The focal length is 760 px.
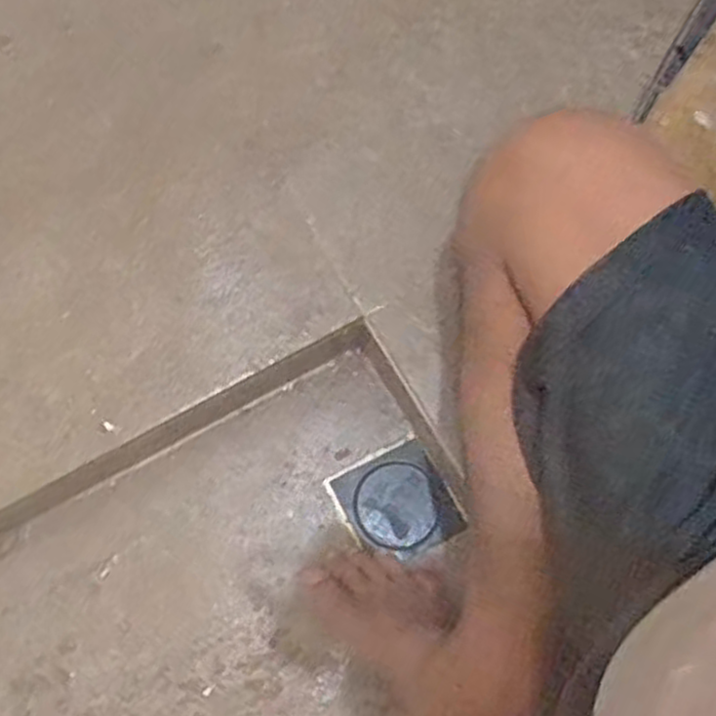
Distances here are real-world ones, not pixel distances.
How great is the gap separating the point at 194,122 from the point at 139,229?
12.2 centimetres

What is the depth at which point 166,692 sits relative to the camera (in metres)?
0.666

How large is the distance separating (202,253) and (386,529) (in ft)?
1.010

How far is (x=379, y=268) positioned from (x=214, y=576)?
322 millimetres

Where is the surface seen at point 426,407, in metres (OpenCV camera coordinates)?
(0.060, 0.043, 0.671)

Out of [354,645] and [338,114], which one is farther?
[338,114]

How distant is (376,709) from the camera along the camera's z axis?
667 mm

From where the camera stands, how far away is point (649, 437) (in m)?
0.486

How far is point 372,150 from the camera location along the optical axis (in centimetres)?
73.1

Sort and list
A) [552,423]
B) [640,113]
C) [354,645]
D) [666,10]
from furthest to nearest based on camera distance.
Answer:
[666,10] → [640,113] → [354,645] → [552,423]

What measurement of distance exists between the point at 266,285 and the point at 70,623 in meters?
0.354

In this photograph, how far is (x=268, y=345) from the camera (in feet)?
2.190

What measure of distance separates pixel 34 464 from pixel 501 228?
42.6cm

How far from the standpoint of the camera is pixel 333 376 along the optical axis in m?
0.757

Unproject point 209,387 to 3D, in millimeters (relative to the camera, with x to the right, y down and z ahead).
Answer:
(-130, 26, 657)

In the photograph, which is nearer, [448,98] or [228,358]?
[228,358]

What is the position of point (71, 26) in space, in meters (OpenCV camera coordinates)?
(-0.289, -0.334, 0.758)

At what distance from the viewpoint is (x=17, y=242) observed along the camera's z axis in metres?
0.688

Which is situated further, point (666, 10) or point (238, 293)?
point (666, 10)

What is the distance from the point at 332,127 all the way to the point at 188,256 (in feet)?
0.611

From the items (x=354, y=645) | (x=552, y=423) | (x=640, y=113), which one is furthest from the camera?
(x=640, y=113)

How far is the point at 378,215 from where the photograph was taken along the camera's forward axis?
2.351ft

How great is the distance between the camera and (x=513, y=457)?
0.519m
